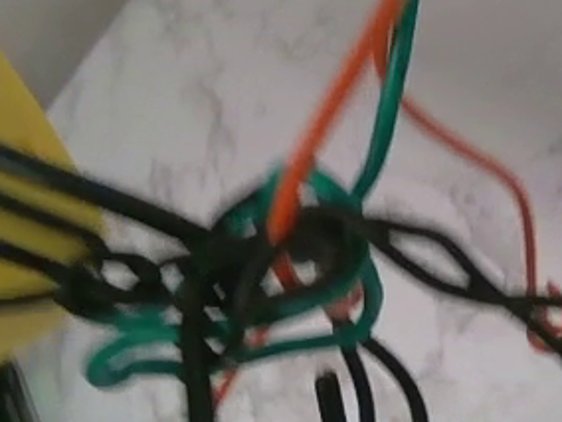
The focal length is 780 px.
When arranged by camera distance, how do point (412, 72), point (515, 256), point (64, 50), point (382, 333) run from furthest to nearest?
1. point (64, 50)
2. point (412, 72)
3. point (382, 333)
4. point (515, 256)

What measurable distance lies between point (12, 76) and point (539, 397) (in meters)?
0.199

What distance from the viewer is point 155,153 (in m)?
0.514

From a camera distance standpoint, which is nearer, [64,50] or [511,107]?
[511,107]

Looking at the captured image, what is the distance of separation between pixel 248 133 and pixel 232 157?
1.6 cm

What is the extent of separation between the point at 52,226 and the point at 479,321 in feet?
0.666

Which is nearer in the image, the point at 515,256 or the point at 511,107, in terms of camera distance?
the point at 515,256

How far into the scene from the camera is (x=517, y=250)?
0.932 feet

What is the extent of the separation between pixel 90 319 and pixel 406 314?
0.209 metres

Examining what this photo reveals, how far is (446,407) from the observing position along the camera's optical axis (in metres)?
0.277

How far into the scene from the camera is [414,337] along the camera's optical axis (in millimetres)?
301

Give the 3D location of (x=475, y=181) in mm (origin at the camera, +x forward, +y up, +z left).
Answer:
(314, 12, -80)

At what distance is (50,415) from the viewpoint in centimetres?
46.2

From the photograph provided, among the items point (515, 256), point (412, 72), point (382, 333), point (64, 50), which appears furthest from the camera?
point (64, 50)

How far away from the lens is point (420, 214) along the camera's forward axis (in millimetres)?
327

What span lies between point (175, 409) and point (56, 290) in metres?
0.287

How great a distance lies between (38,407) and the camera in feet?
1.559

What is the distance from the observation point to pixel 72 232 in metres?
0.114

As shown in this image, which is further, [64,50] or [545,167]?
[64,50]

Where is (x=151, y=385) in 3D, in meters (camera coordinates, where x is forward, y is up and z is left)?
(0.407, -0.087, 0.063)

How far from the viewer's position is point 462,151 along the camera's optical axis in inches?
12.82

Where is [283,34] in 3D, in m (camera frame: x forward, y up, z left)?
(0.470, 0.105, -0.003)

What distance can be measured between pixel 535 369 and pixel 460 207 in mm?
80
